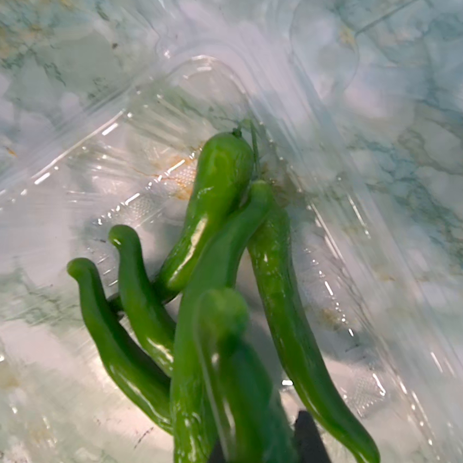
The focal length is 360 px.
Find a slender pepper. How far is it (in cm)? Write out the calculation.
Pixel: (303, 362)
Opposite edges: (260, 226), (345, 445)
Apparent size = sqrt((345 - 260)**2 + (445 - 226)**2) = 235 px
Actual size ~ 9.0 cm
Distance from the camera = focal length * actual size / apparent size = 360 * 9.0 / 235 = 13.8 cm
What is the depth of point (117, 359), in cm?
15.3
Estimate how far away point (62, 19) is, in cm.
17.1
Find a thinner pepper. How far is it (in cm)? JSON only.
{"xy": [219, 262], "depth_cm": 13.3}
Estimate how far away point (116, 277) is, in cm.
17.8
